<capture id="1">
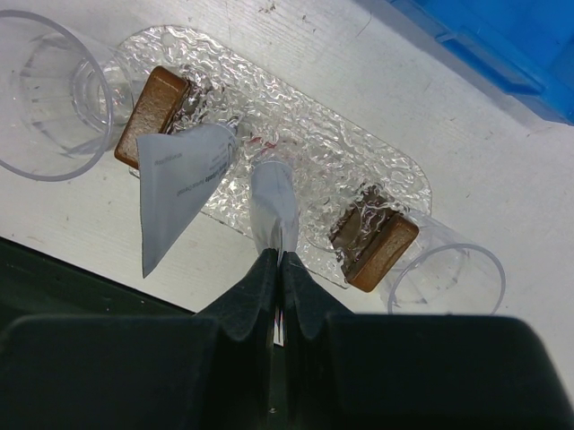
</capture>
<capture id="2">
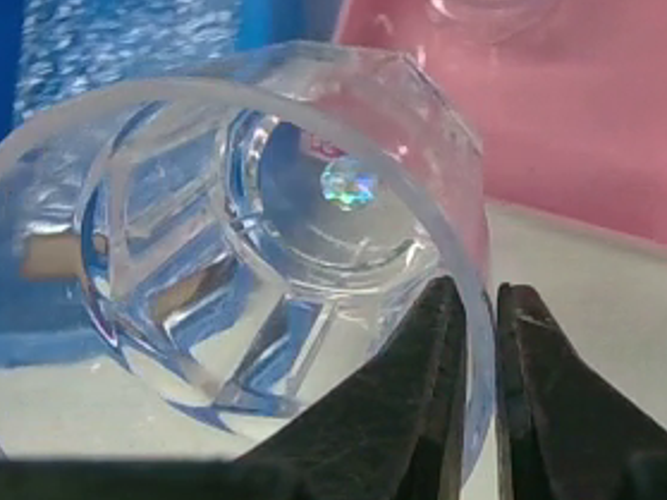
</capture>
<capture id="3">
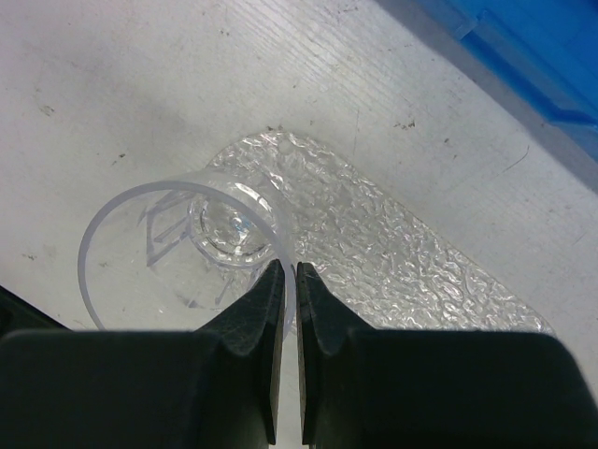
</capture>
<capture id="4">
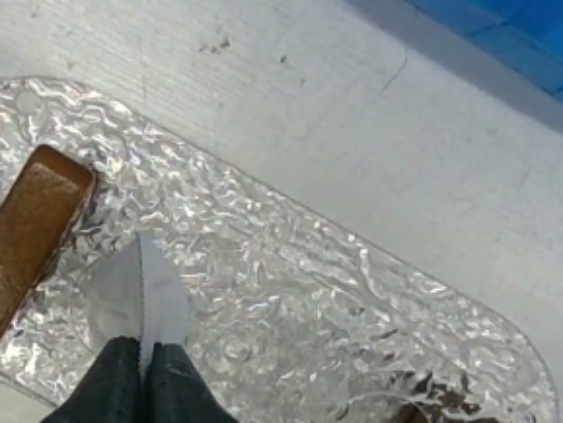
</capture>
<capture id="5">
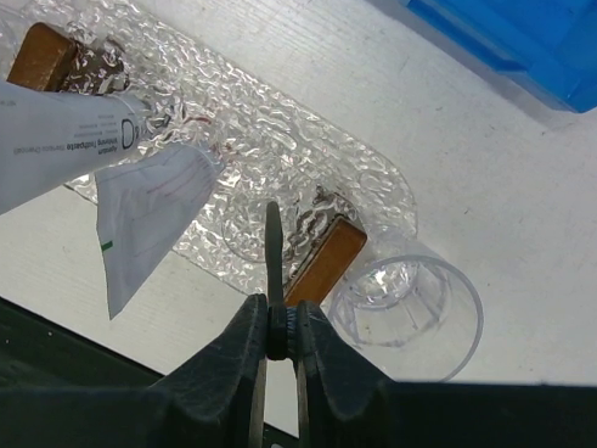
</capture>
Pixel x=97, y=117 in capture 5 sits 21.2 cm from the camera.
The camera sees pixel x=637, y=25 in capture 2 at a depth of 39.6 cm.
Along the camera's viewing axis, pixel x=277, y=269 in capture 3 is 13.0 cm out.
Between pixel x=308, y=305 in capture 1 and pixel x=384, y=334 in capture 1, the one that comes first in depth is pixel x=384, y=334 in capture 1.
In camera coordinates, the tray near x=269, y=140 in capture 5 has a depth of 31.4 cm.
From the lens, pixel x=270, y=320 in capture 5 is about 14.0 cm away.
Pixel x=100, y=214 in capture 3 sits 24.2 cm from the camera.
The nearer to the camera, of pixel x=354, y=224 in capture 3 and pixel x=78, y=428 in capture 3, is pixel x=78, y=428 in capture 3.
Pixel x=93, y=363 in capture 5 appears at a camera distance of 36.0 cm.
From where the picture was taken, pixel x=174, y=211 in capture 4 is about 29.8 cm away.
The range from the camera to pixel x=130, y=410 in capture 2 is 17.2 cm.
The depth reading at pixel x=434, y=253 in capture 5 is 32.9 cm.
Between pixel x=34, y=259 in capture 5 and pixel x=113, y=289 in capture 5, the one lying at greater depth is pixel x=34, y=259 in capture 5.
